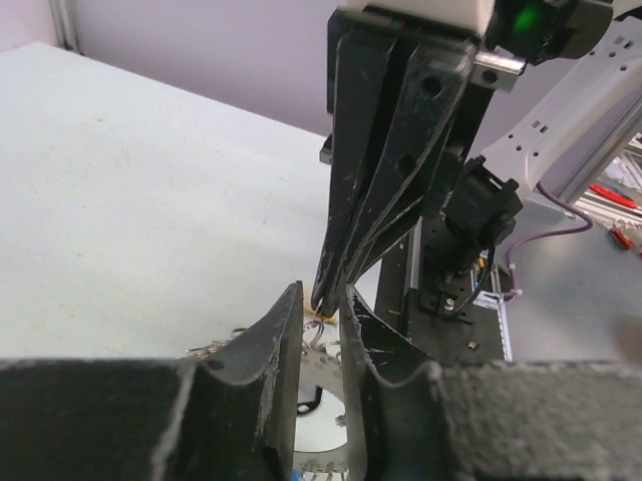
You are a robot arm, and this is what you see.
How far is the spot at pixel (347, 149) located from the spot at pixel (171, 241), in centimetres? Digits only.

35.4

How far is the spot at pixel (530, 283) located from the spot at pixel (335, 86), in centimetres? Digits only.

51.2

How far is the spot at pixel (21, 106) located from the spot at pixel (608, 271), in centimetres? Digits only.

94.0

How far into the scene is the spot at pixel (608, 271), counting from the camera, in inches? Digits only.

24.8

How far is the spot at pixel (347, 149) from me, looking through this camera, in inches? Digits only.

6.7

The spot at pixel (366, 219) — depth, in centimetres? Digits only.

17.9

